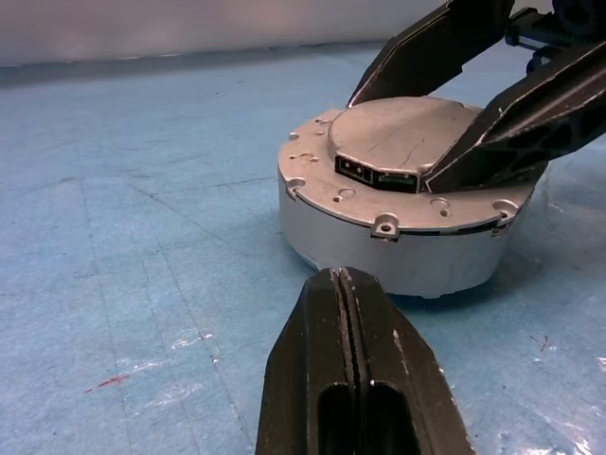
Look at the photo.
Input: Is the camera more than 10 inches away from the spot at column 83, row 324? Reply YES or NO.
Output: NO.
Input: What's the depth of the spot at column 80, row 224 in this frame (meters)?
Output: Approx. 0.166 meters.
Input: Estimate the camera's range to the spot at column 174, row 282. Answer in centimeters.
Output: Approx. 13.6 centimeters.
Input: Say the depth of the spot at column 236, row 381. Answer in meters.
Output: Approx. 0.104 meters.
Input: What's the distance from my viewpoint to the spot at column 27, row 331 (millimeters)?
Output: Approx. 116 millimeters.
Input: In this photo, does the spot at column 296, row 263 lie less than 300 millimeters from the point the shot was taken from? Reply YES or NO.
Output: YES.
